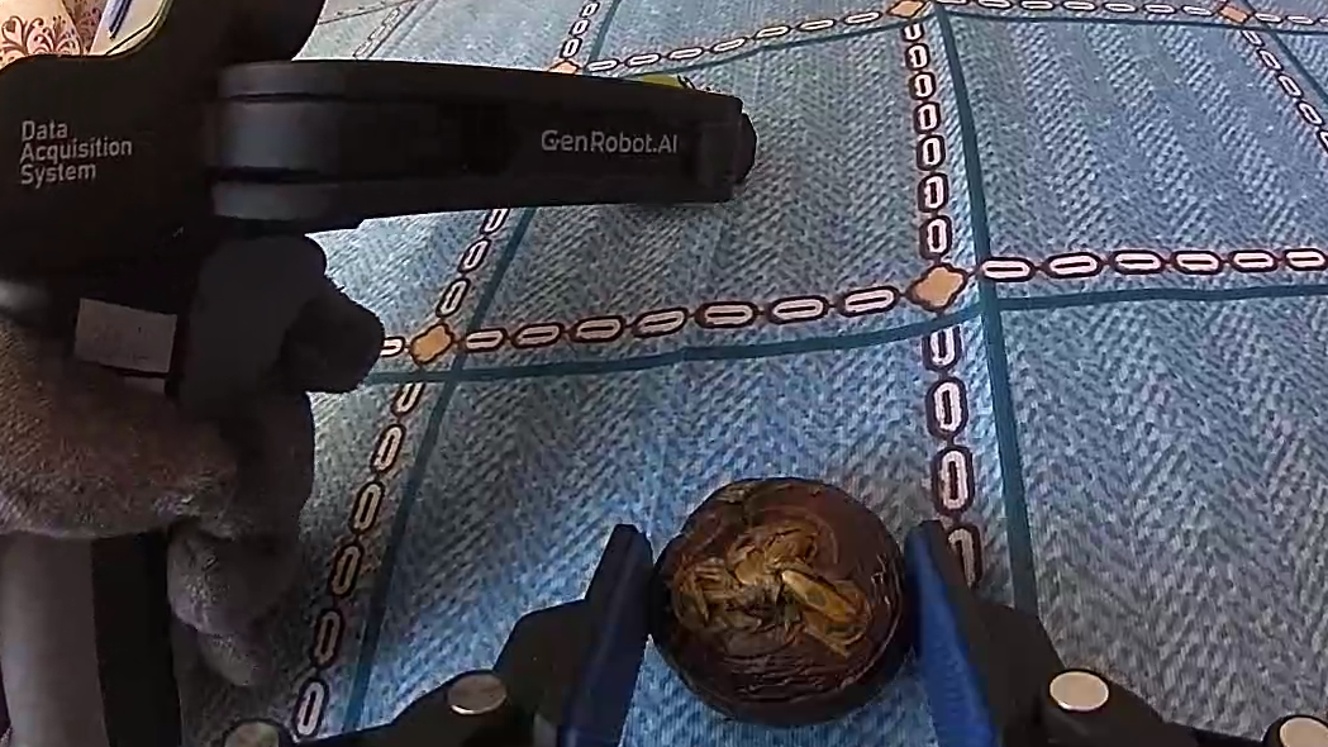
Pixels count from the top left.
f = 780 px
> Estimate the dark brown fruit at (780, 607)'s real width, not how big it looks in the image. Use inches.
1.4 inches.
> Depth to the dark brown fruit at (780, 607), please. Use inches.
4.1 inches.
